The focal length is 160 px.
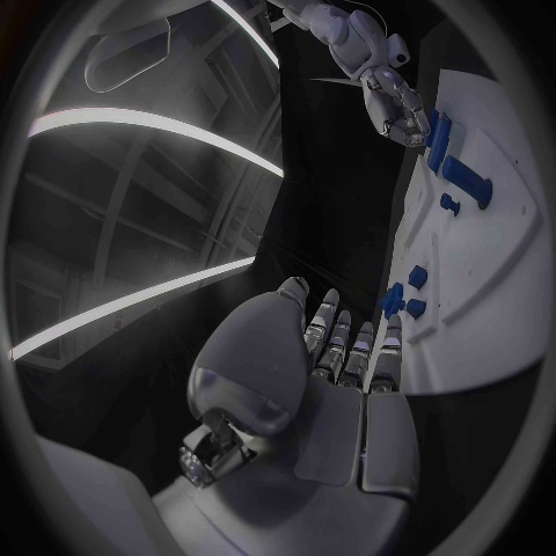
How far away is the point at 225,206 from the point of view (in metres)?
2.279

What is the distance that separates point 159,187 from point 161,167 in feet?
0.672

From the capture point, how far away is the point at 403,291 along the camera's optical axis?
21.7 centimetres

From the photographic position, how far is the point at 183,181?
1758 millimetres

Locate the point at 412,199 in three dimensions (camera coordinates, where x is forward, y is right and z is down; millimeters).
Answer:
(227, 259, -124)

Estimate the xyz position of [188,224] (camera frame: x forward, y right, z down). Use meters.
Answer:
(2.052, -1.364, -0.657)

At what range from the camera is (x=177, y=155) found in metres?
1.559

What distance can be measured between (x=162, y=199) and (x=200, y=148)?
770 mm

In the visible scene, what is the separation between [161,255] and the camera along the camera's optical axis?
1.890 meters

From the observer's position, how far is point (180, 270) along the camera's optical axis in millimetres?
2211

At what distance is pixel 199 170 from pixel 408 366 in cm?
253.6

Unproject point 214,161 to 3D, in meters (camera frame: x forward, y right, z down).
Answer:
(1.978, -0.970, -1.402)

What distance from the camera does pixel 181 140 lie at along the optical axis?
59.27 inches

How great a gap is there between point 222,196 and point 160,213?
99.6 centimetres

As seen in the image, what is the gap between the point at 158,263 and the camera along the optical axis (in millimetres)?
1886

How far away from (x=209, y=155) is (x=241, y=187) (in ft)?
2.118

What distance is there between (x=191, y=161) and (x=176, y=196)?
1.432 ft

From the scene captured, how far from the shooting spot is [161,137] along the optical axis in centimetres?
129.5
